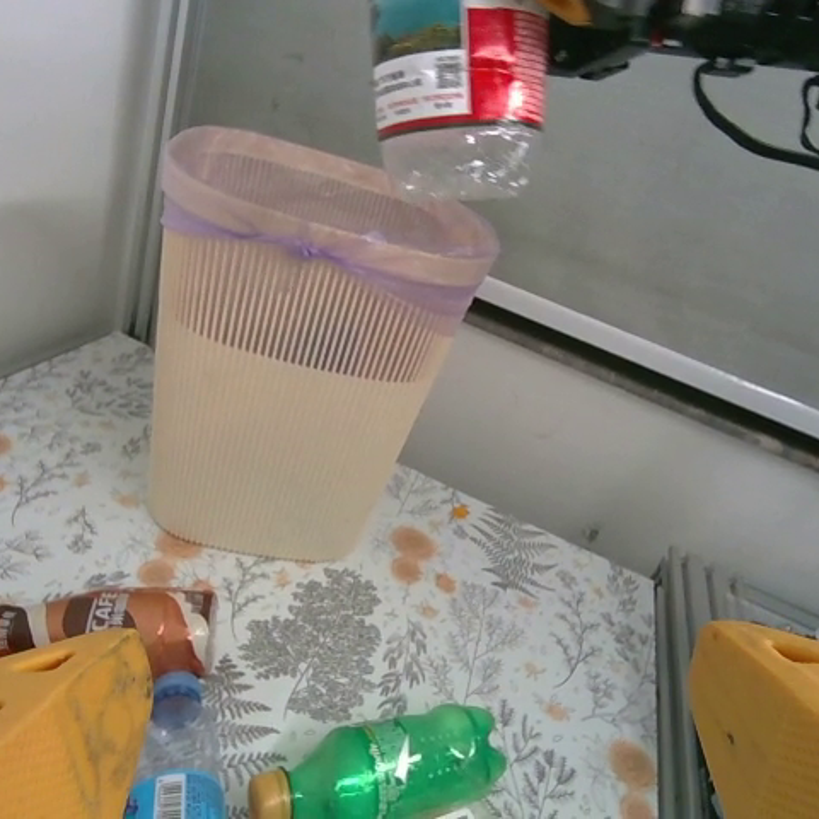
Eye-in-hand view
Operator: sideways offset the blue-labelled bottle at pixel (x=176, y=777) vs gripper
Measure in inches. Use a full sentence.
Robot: The sideways correction needed to align the end effector with the blue-labelled bottle at pixel (x=176, y=777) is 4.7 in left.
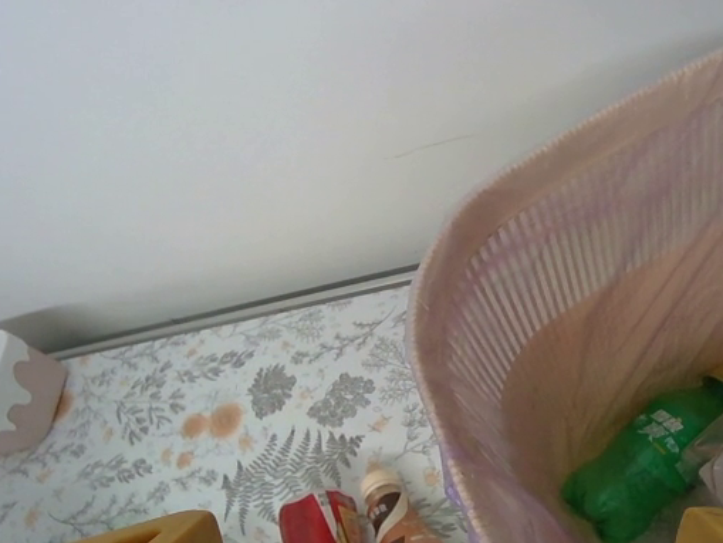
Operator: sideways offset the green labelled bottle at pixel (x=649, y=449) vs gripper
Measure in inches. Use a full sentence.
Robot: The sideways correction needed to align the end effector with the green labelled bottle at pixel (x=649, y=449) is 5.6 in right.
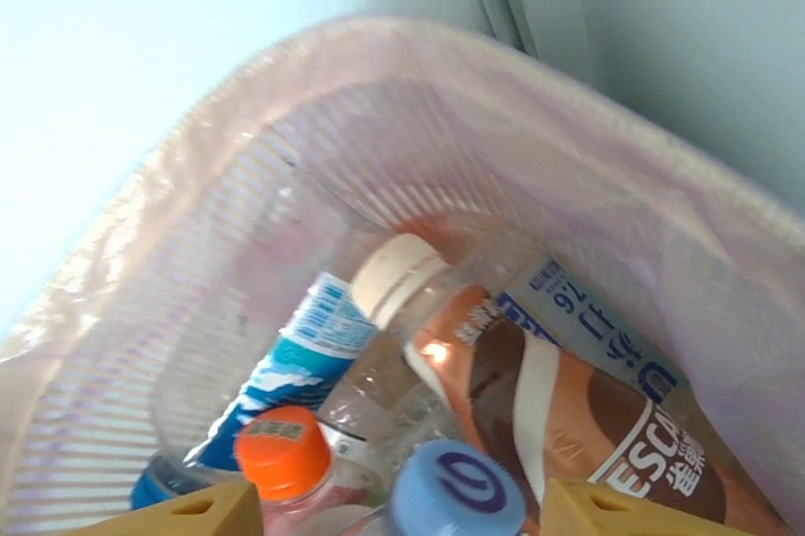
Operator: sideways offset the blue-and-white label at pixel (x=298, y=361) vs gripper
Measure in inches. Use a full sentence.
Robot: The sideways correction needed to align the end effector with the blue-and-white label at pixel (x=298, y=361) is 1.5 in left.
